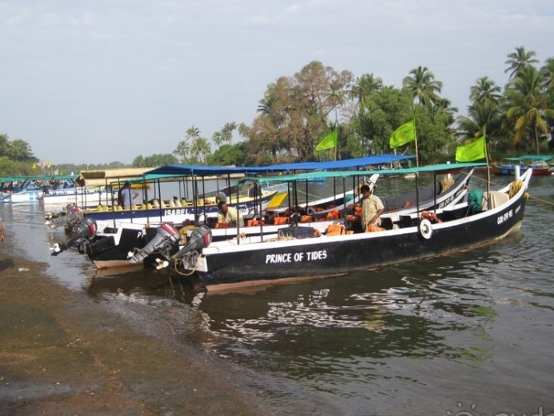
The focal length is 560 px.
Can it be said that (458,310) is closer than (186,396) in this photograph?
No

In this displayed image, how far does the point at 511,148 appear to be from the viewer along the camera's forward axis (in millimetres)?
64102

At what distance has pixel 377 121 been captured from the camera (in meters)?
63.2

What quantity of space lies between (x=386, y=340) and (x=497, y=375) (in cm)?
182

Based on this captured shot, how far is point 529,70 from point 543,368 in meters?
60.5

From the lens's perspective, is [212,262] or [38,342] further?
[212,262]

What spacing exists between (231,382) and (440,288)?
6699 millimetres

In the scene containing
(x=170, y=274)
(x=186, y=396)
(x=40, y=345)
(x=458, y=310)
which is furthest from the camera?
(x=170, y=274)

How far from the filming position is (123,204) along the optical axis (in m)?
24.2

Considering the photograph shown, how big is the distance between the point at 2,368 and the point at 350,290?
723 cm

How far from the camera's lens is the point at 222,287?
464 inches

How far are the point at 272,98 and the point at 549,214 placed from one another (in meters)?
50.2

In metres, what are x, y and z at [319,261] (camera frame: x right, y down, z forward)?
(0.96, 1.20, 12.66)

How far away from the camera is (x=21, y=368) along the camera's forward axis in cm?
672

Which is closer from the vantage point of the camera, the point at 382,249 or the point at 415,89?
the point at 382,249

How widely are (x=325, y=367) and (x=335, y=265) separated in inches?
214

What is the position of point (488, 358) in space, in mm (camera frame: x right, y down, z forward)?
(2978, 2123, 7958)

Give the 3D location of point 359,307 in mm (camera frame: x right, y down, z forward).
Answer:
(1557, 1883, 10696)

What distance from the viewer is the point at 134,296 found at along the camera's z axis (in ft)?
39.0

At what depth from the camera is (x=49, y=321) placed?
8985 millimetres

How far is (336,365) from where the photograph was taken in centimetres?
769

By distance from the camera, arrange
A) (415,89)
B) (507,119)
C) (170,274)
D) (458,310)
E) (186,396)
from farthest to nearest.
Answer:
(415,89)
(507,119)
(170,274)
(458,310)
(186,396)

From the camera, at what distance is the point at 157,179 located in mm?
19871
